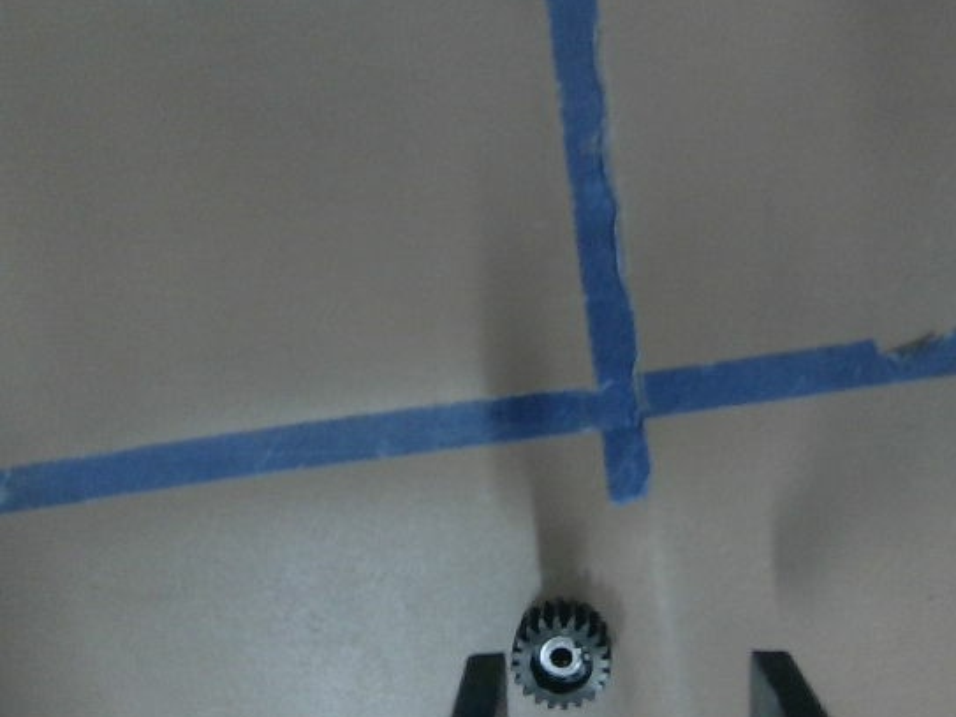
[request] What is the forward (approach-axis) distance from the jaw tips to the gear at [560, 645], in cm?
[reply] 2.0 cm
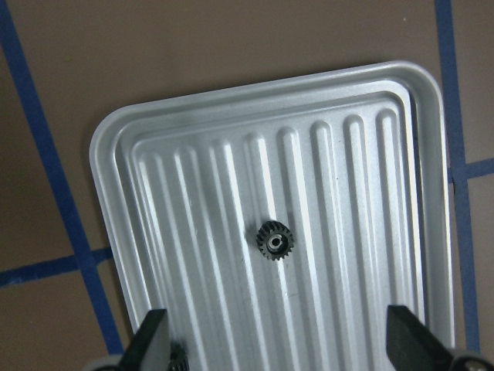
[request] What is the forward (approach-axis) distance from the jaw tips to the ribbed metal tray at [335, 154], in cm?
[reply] 6.6 cm
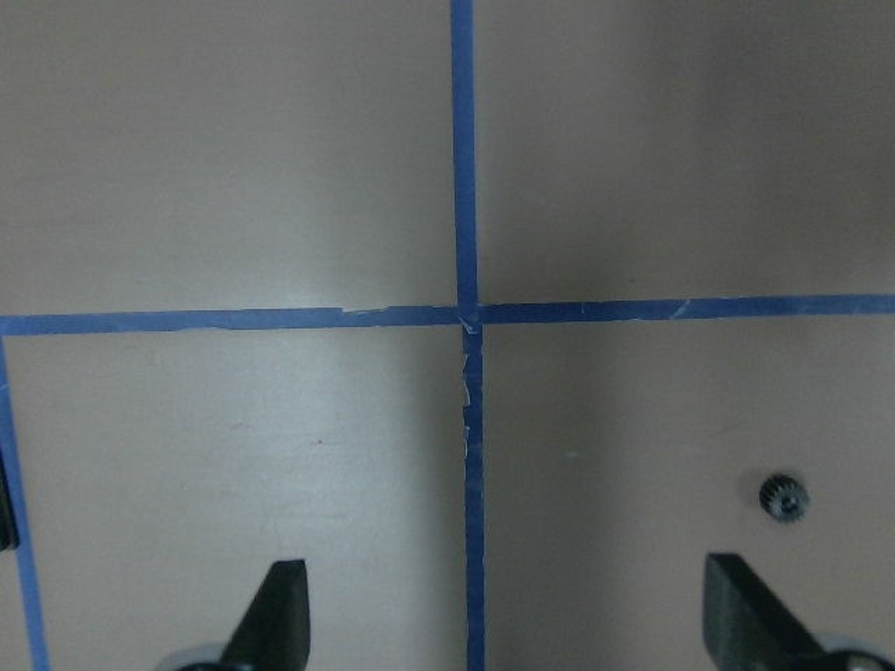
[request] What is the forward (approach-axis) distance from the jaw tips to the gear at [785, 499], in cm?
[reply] 17.3 cm
